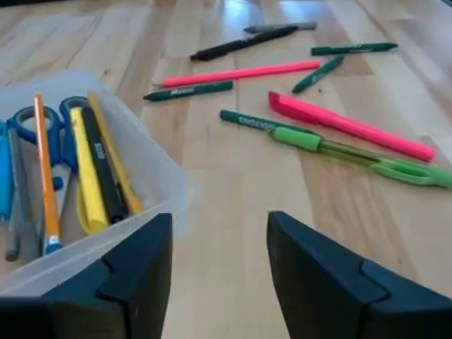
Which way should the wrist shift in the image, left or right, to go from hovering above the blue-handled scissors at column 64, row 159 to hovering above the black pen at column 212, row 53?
right
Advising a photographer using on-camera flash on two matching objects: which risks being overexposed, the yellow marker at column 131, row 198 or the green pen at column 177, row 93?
the yellow marker
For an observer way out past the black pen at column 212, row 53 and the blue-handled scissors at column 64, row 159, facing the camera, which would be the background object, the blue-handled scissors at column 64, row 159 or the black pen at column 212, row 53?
the blue-handled scissors
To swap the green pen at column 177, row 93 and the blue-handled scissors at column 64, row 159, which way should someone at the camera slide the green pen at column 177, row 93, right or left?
left
